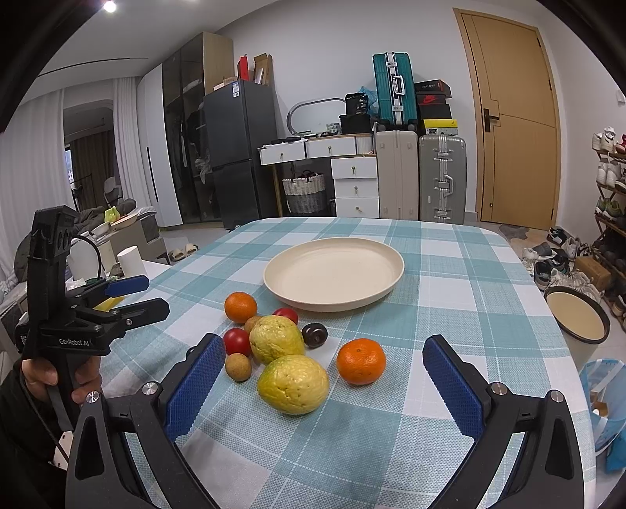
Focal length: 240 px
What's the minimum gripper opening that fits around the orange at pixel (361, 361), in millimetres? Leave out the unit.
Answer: 40
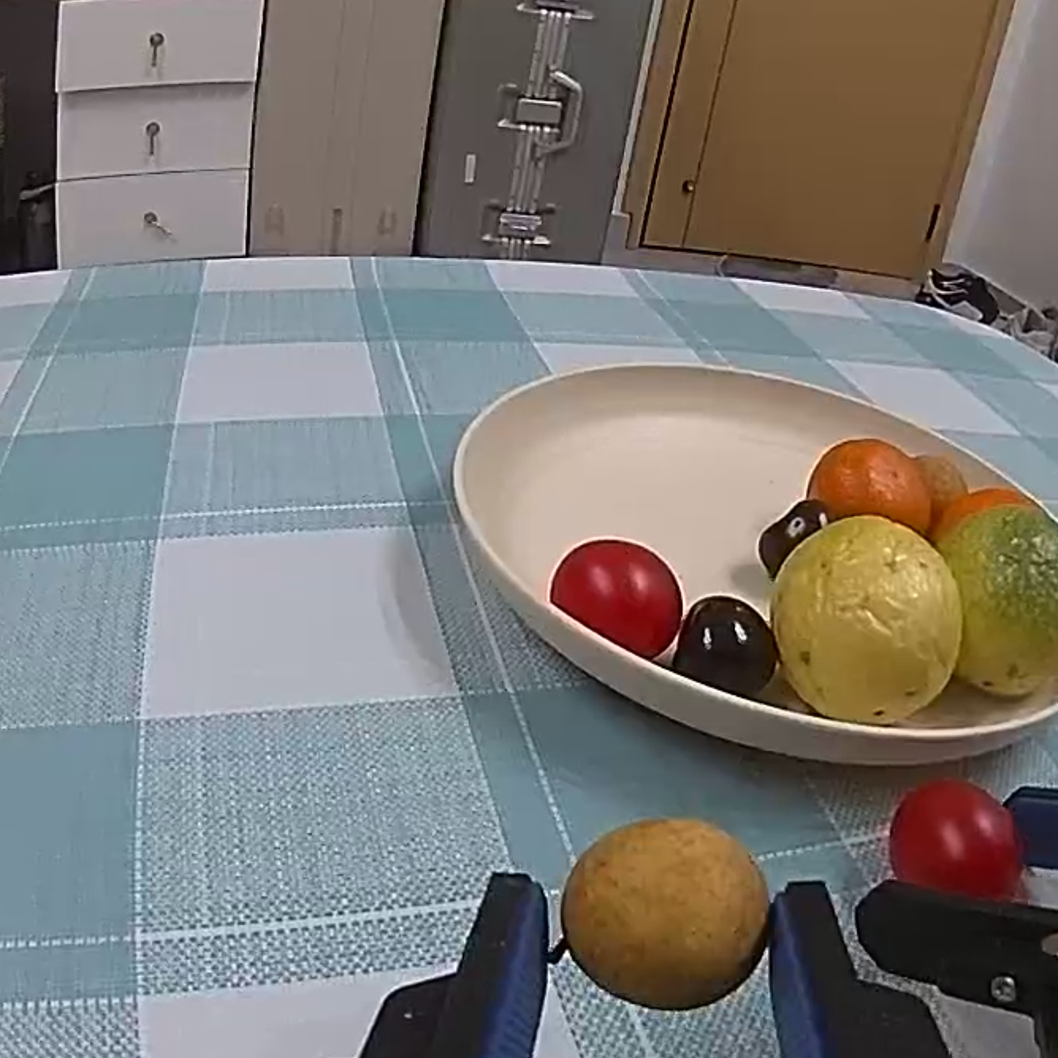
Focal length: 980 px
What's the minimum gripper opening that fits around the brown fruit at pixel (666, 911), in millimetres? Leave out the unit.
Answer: 25
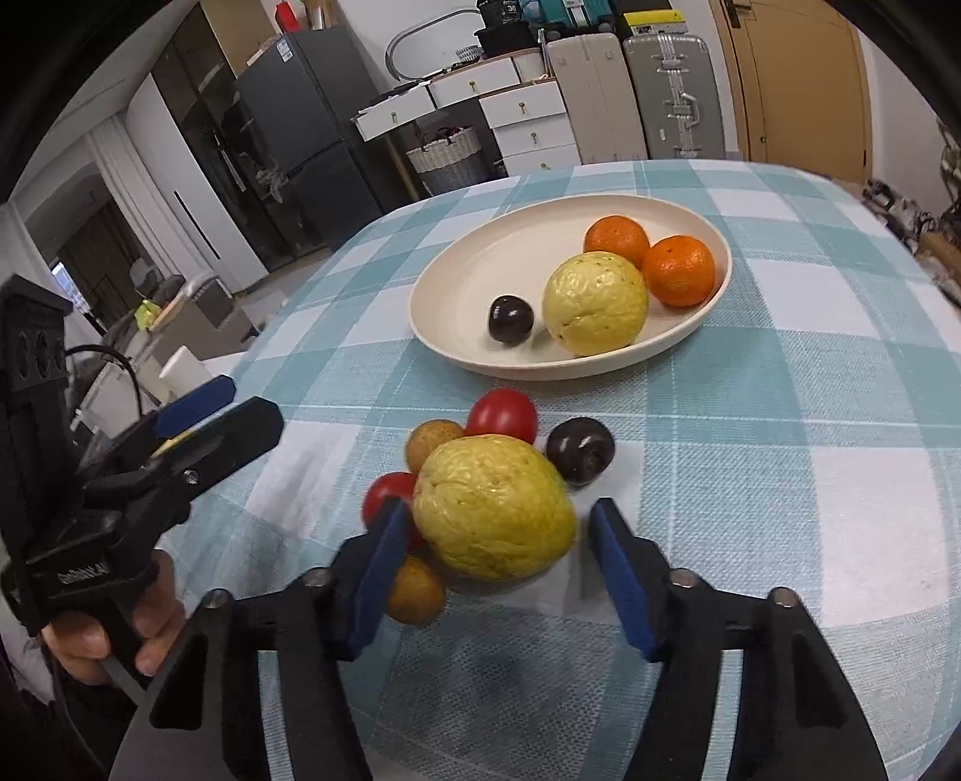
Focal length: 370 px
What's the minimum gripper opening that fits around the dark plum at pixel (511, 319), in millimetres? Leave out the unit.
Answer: 24
